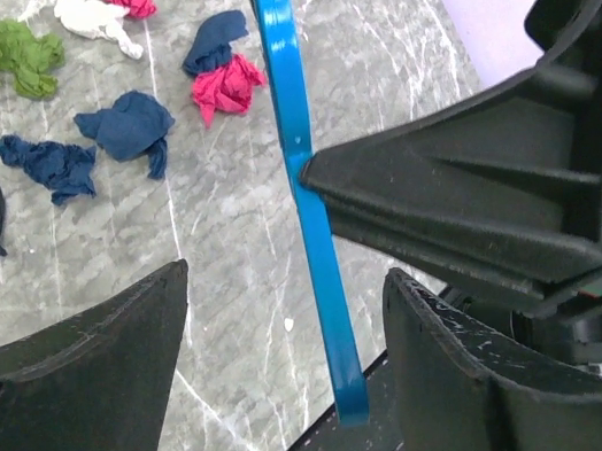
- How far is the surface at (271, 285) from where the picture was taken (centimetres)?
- 38.0 cm
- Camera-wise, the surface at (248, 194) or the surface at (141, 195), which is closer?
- The surface at (141, 195)
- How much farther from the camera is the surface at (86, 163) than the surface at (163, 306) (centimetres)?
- 18.0 cm
